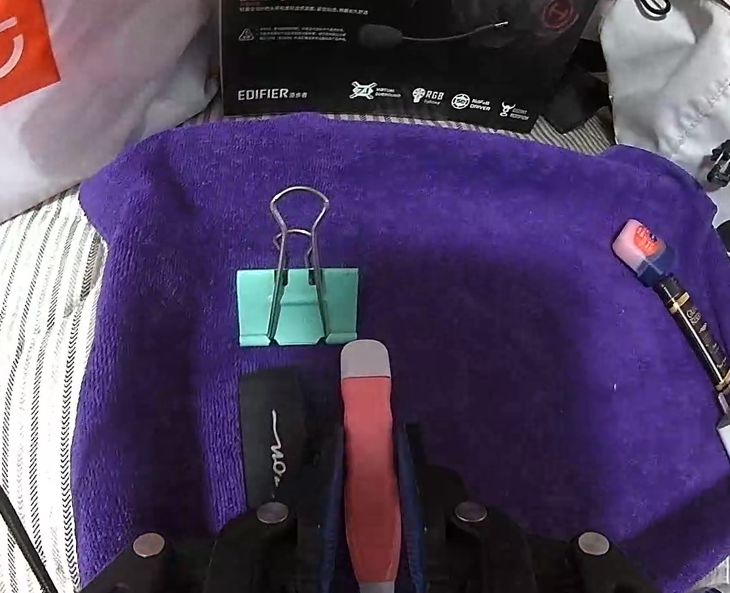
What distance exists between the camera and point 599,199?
0.660 ft

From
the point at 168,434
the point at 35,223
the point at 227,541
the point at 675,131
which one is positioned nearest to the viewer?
the point at 227,541

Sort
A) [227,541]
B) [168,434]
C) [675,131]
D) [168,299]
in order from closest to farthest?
[227,541] < [168,434] < [168,299] < [675,131]

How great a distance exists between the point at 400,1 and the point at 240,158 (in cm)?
12.0

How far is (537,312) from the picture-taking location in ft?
0.547

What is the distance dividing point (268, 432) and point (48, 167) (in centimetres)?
16.0

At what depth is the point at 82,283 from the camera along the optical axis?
145 millimetres

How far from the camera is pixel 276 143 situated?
0.156 metres

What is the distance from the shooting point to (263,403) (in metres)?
0.118

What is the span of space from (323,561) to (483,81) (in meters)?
0.255

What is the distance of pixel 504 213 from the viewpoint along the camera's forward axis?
0.630ft

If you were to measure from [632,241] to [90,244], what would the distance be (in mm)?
277

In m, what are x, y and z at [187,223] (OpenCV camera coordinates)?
(-0.069, -0.029, 0.145)

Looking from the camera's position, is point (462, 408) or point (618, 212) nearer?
point (462, 408)

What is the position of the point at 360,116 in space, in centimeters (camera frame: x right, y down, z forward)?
(-0.3, -11.0, 23.0)

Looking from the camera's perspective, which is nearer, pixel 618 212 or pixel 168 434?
pixel 168 434

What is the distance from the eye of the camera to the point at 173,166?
14.3 cm

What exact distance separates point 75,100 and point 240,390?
0.139 metres

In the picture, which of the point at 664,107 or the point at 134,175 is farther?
the point at 664,107

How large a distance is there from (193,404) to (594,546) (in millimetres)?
121

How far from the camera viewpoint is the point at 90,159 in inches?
6.16

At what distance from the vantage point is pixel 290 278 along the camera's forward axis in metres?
0.132

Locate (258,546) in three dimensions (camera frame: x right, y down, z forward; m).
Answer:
(-0.021, 0.048, 0.065)
